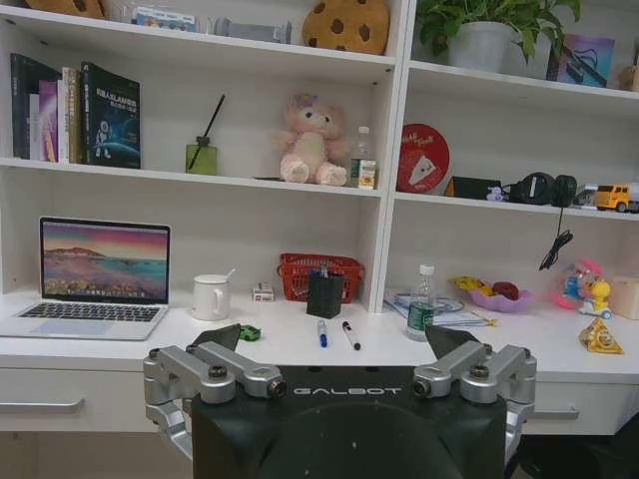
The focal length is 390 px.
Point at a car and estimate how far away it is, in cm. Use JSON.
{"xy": [249, 332], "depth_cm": 80.6}
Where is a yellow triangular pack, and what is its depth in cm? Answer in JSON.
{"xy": [600, 336], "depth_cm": 93.8}
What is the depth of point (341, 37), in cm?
105.5
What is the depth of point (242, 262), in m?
1.235
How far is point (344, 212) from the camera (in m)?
1.250
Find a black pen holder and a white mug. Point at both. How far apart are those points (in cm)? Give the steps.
Black pen holder: at (324, 294), depth ~ 98.6 cm
White mug: at (209, 296), depth ~ 89.0 cm
Offset in the image plane ~ 26.7 cm
Depth offset = 98.6 - 89.0 = 9.6 cm
Distance = sqrt(offset in the image plane**2 + depth offset**2) = sqrt(26.7**2 + 9.6**2) = 28.4 cm
